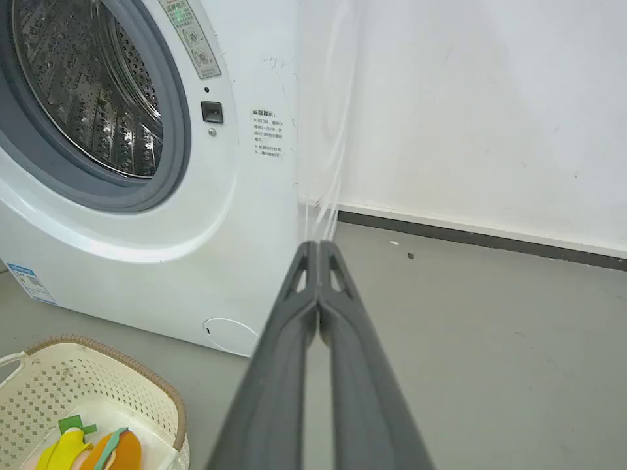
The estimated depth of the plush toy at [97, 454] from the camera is 42.6 cm.
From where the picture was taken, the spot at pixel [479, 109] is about 72.1 cm away.
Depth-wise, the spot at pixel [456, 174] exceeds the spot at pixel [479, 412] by 24.4 cm.
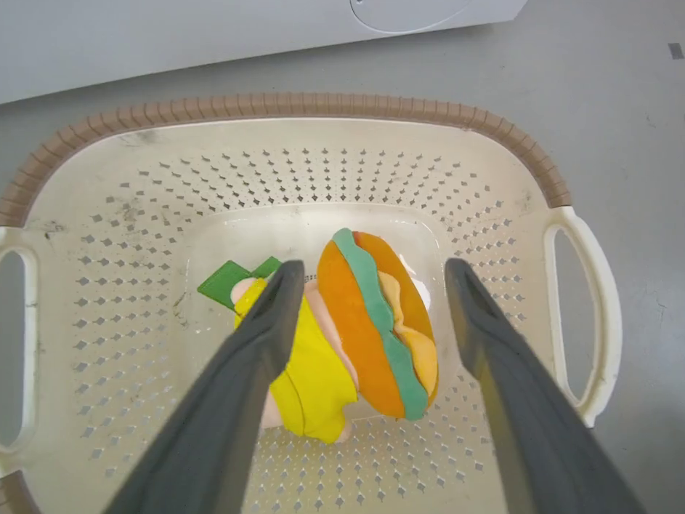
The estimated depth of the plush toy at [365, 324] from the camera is 22.6 cm.
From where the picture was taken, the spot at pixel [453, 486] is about 21.3 cm away.
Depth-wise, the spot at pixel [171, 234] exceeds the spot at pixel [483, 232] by 4.1 cm.
